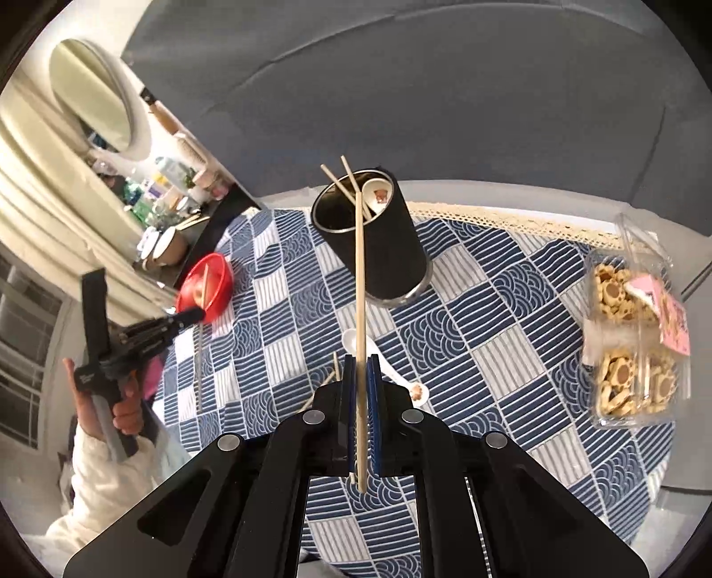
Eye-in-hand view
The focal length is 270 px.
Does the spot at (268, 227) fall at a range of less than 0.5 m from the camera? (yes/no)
No
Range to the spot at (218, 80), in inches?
Approximately 14.1 in
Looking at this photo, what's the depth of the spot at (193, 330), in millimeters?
Approximately 583 mm
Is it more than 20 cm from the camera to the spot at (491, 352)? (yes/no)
Yes
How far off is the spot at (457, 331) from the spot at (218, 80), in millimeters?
Approximately 613 mm
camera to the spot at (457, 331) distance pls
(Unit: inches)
Approximately 13.4 in
